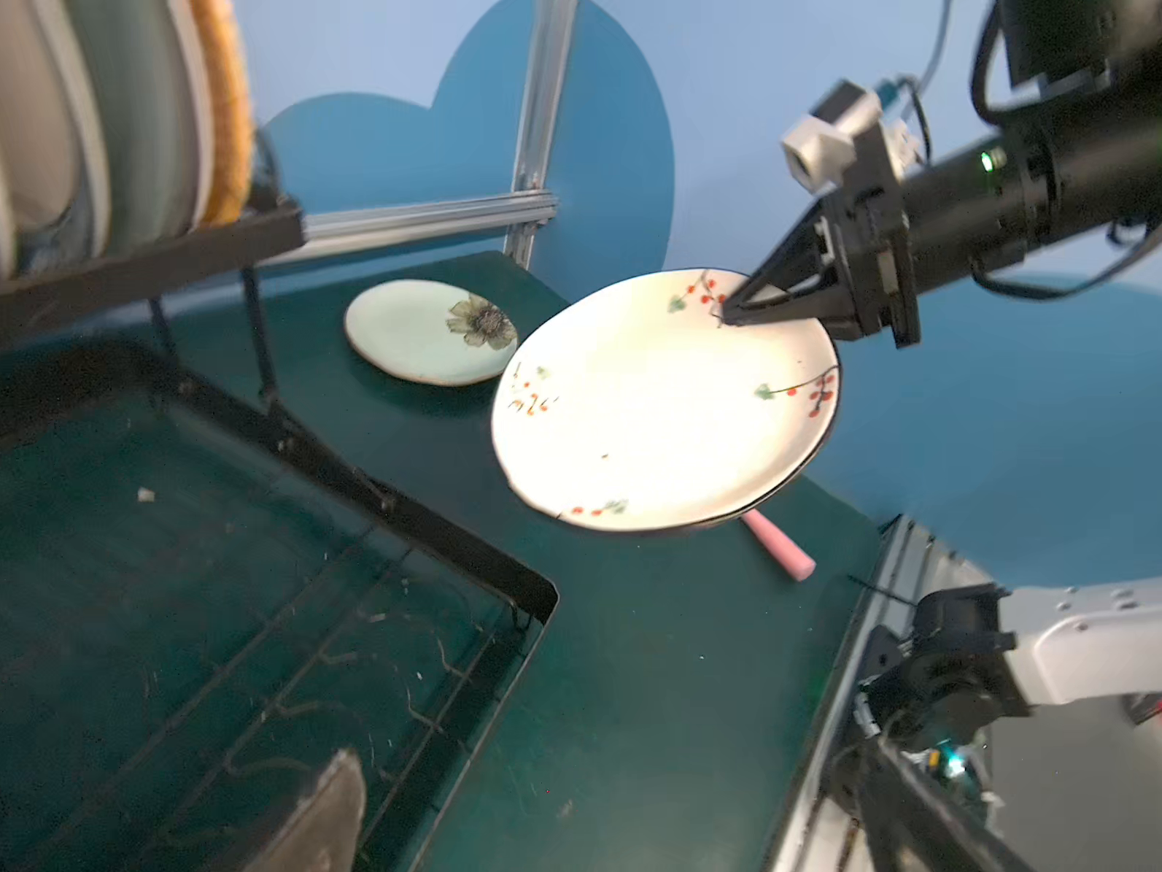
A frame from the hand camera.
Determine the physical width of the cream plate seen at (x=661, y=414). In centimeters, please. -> 19 cm.
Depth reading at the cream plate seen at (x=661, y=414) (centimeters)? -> 29 cm.
